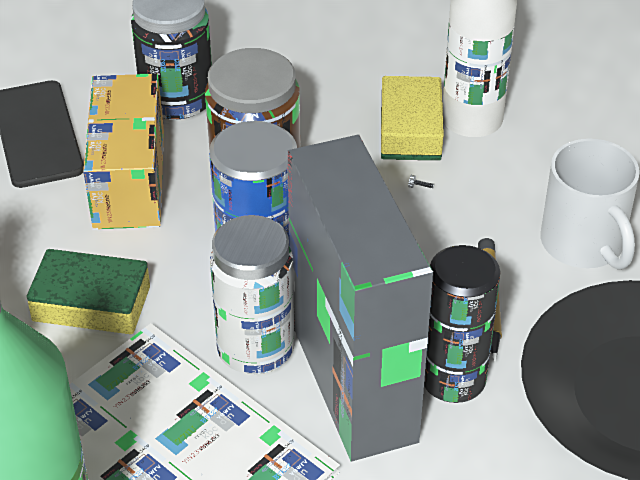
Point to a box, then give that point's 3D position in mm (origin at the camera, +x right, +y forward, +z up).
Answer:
(124, 152), at (-171, 1252, 76)

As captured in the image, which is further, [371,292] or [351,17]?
[351,17]

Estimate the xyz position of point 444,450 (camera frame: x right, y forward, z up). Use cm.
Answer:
(9.7, 111.6, -16.4)

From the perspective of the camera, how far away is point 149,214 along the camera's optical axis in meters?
1.28

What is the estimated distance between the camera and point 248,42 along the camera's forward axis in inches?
58.23

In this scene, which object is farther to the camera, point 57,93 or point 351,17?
point 351,17

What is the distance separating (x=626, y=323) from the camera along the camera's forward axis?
1197 millimetres

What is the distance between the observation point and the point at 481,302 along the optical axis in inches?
41.83

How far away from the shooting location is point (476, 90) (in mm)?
1334

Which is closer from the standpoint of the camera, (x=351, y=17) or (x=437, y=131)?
(x=437, y=131)

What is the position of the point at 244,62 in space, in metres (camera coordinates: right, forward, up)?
(-0.067, 1.274, 0.158)

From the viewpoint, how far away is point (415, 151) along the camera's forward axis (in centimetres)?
134.3

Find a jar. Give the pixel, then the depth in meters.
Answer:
(253, 294), 1.094 meters

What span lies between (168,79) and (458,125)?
0.28 metres

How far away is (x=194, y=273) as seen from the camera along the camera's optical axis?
124.9 cm

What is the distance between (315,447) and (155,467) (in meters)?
0.12

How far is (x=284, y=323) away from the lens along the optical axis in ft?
3.73

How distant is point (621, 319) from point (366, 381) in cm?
27.1

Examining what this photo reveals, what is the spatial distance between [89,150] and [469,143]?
0.36 metres
